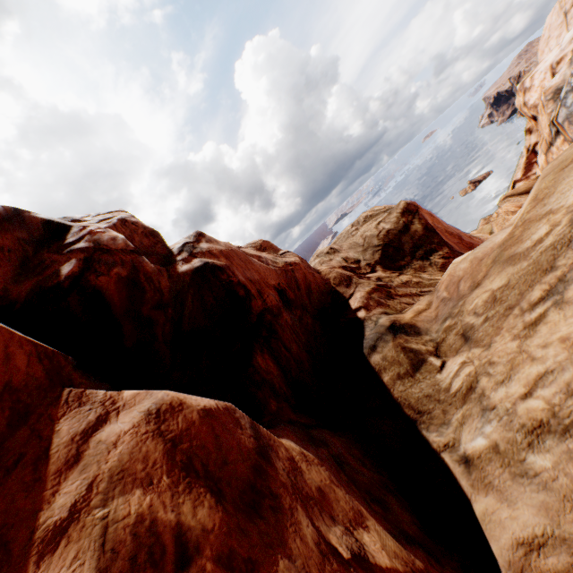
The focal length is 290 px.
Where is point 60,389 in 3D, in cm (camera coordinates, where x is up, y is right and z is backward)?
(-133, -293, -371)

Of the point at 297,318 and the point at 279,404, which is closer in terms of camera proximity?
the point at 279,404

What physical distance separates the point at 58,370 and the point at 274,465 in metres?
3.22

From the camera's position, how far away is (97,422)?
3.28 meters

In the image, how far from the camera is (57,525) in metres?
2.38

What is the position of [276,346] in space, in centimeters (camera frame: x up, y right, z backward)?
(-169, -29, -803)

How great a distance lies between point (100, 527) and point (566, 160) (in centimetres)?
958

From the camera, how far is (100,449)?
9.70ft

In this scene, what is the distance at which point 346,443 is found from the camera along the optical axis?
6.14 m

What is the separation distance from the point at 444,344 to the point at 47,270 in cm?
916

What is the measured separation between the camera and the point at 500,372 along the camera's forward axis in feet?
16.4

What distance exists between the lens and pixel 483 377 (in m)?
5.32

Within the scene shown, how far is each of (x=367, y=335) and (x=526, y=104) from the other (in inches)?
1471

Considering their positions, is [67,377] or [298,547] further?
[67,377]

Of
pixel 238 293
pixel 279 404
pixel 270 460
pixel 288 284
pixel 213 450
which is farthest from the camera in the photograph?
pixel 288 284

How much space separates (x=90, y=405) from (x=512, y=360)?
639 centimetres

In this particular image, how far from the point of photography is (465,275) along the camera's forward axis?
7.74 m

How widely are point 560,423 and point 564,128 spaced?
27.7 metres

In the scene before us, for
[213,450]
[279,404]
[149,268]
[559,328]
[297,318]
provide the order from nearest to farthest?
[213,450]
[559,328]
[279,404]
[149,268]
[297,318]

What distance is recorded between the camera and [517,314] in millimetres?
5211

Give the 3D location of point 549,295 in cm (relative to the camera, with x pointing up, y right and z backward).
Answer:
(-16, 436, -475)

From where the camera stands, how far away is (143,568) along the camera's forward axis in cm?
217

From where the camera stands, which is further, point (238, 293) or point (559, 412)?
point (238, 293)
